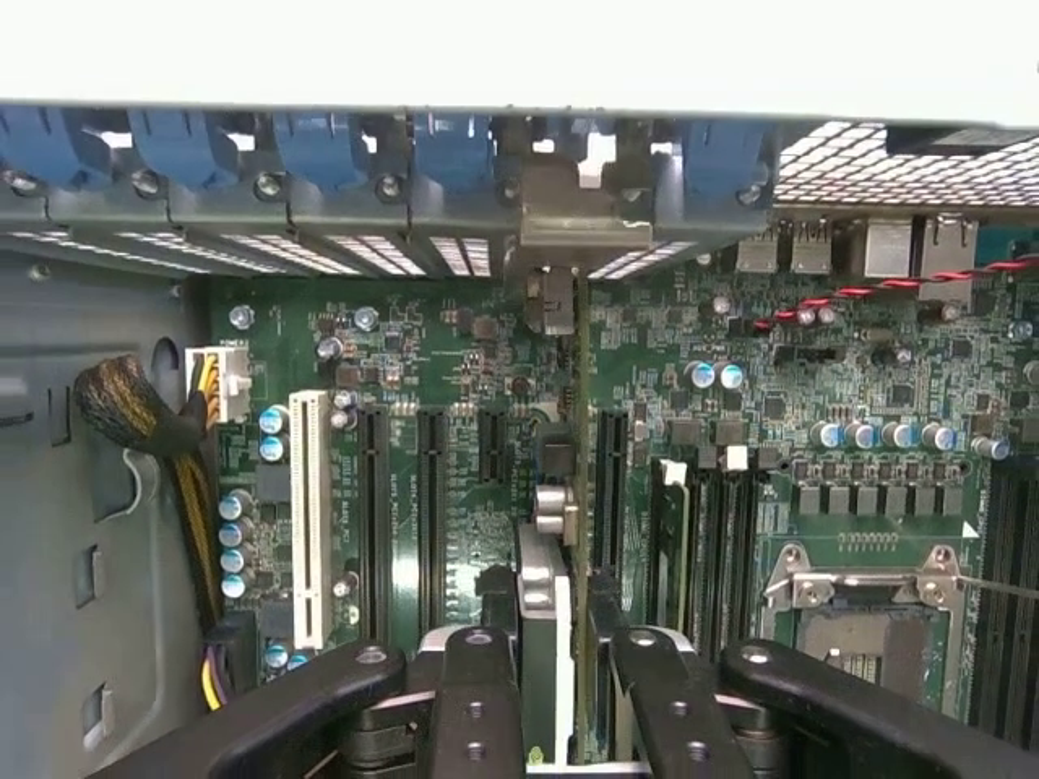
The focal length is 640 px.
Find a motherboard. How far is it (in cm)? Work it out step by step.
Pixel: (791, 471)
Edge pixels: (219, 457), (1012, 498)
Span in pixels = √((1012 − 219)² + (498 − 457)²) = 794 px
True span ≈ 28.0 cm
Depth = focal length × true span / span in pixels = 640 × 28.0 / 794 = 22.6 cm
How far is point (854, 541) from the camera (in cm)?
23.0
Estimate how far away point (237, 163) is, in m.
0.10
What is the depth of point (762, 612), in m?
0.23
